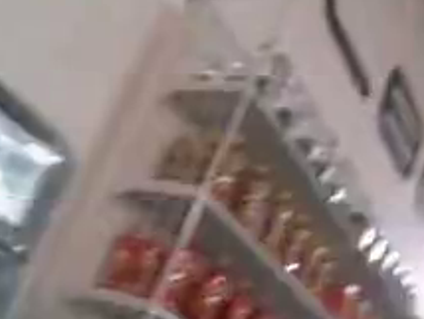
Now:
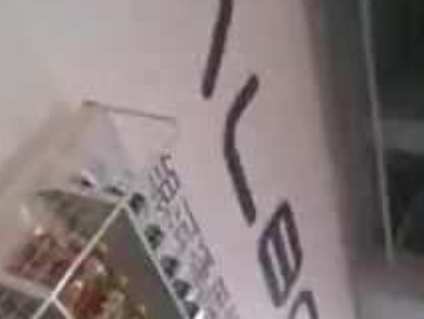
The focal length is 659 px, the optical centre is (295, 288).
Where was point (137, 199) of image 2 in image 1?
[262, 81]
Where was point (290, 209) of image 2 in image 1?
[402, 72]
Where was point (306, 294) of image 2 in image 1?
out of view
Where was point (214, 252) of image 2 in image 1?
[336, 131]
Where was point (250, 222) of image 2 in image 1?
[365, 94]
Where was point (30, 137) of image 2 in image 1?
[145, 44]
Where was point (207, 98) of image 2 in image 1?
out of view
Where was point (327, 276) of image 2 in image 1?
out of view
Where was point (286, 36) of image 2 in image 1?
out of view
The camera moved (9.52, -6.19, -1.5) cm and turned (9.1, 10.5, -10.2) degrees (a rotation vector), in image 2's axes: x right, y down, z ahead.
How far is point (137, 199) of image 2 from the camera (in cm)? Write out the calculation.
Match in image 1: (262, 81)
Lens distortion: small
Without the rotation = (262, 81) rotated by (-9.1, -10.5, 10.2) degrees = (170, 175)
Disparity in x = 170 - 137 = 33 px
Pixels from centre = 170 - 295 = -125 px
Depth = (focal length * move right - pixels from centre * move ahead) / disparity = (659 * 9.52 - (-125) * (-1.5)) / 33 = (6273.68 - 187.5) / 33 = 6086.18 / 33 = 184.4 cm
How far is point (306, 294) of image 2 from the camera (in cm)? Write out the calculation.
Match in image 1: out of view, so can't triangulate
Depth by eye: about 428.9 cm
